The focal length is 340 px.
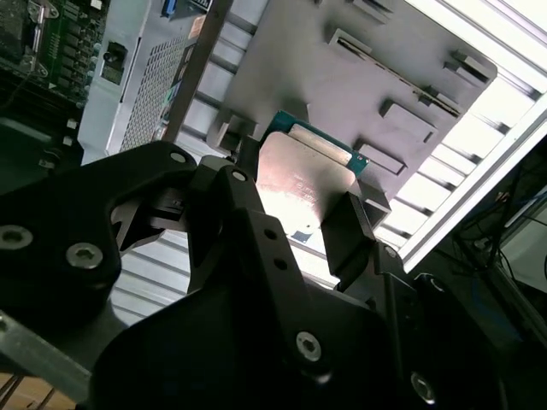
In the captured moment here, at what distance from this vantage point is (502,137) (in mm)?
354

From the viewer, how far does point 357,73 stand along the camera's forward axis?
1.052ft

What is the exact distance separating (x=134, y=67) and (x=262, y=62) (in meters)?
0.171

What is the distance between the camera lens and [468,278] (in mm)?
1531

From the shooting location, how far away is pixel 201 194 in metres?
0.112

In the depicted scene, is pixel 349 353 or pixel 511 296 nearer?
pixel 349 353

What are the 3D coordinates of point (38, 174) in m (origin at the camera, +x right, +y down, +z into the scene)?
(-0.214, -0.025, 0.305)

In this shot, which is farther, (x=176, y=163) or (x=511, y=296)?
(x=511, y=296)

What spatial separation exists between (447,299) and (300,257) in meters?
0.346

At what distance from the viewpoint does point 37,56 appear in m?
0.305

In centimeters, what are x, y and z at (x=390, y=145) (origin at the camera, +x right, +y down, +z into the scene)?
(12.4, -6.0, 35.6)

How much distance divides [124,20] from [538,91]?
373mm

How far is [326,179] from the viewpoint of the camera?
0.153 meters

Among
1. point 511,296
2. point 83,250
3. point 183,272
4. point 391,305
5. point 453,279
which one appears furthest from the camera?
point 453,279

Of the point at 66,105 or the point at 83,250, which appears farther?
the point at 66,105

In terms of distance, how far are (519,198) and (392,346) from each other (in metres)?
1.408

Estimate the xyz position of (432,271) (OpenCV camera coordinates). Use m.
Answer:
(0.716, 0.308, 1.503)

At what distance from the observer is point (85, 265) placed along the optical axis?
6.3 centimetres

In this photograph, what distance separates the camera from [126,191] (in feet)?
0.282

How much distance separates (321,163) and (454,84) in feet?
0.814

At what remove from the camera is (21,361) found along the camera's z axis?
0.060 metres

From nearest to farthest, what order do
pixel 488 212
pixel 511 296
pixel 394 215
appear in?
pixel 394 215
pixel 511 296
pixel 488 212

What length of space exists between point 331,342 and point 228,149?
0.277 m
